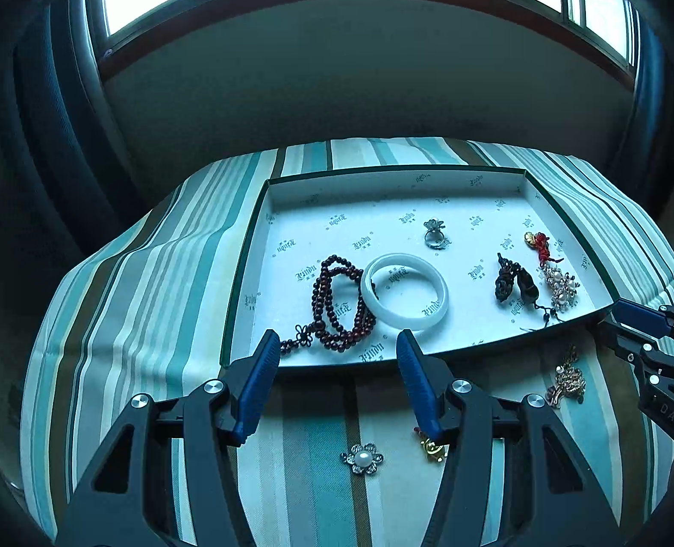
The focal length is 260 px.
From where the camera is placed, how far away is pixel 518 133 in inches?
24.29

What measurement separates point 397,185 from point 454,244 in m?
0.099

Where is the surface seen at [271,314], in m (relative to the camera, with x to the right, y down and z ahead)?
(-0.053, 0.033, 0.205)

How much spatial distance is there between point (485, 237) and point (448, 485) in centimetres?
24.8

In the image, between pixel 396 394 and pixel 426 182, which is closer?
pixel 396 394

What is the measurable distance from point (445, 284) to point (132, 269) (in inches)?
13.80

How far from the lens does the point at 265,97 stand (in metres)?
0.545

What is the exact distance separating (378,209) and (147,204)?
0.775 meters

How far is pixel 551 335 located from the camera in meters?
0.146

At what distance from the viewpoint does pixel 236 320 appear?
0.580 ft

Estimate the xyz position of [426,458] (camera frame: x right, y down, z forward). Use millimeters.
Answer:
(55, 115, 127)

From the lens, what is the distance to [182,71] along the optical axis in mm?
437

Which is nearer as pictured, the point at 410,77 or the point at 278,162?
the point at 278,162

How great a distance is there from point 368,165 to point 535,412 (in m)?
0.353

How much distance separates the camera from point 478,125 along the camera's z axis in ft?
2.021

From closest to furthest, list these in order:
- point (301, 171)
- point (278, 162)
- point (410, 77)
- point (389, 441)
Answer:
1. point (389, 441)
2. point (301, 171)
3. point (278, 162)
4. point (410, 77)

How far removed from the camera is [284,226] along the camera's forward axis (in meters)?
0.273

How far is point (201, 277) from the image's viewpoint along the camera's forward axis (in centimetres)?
24.0

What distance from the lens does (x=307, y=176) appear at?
0.907 feet

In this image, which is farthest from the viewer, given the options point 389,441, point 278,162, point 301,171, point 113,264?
point 278,162

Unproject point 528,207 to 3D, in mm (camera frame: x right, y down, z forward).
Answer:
(245, -84, 264)

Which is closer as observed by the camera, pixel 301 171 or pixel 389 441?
pixel 389 441

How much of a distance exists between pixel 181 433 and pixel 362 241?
8.49 inches
